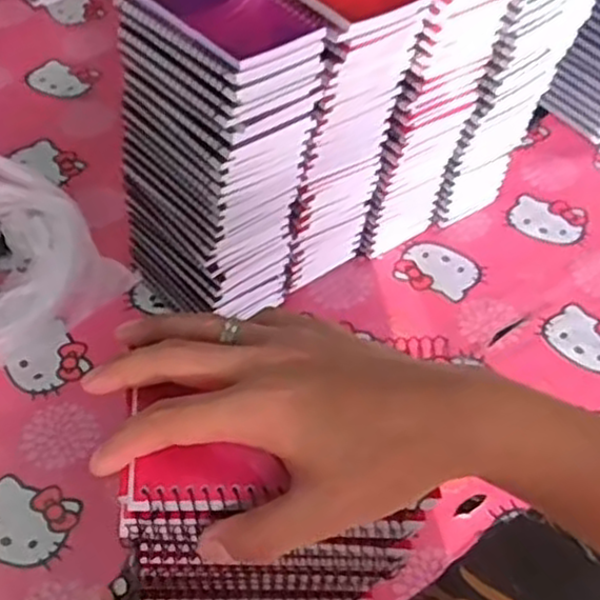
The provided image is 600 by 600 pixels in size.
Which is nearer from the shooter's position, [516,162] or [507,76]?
[507,76]

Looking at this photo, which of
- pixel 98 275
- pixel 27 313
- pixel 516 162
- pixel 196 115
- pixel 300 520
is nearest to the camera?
pixel 300 520

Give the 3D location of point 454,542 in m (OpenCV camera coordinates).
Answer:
(0.124, 0.198, 0.626)

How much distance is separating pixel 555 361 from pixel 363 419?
528 millimetres

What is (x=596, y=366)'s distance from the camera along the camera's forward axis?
0.78 metres

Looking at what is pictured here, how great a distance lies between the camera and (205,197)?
62.0 cm

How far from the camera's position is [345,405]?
30.8 centimetres

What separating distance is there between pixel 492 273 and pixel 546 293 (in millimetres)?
59

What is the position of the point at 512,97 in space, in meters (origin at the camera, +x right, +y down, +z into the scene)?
(0.205, -0.196, 0.818)

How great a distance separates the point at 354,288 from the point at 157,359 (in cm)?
49.1

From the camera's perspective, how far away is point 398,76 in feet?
2.22

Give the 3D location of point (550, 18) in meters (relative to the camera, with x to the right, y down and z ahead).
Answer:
(0.229, -0.258, 0.786)

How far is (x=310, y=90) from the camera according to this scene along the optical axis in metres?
0.60

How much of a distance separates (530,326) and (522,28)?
27.7 cm

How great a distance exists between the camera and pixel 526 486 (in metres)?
0.32

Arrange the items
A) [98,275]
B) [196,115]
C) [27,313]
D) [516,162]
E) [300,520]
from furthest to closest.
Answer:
[516,162] > [98,275] > [27,313] > [196,115] > [300,520]

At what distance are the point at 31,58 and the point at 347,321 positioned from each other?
0.59 metres

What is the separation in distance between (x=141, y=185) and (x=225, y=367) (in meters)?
0.40

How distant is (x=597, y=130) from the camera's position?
1.03 m

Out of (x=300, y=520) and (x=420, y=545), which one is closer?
(x=300, y=520)

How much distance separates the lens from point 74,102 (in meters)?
0.97

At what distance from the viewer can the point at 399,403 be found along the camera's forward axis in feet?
1.02

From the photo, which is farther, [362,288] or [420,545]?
[362,288]
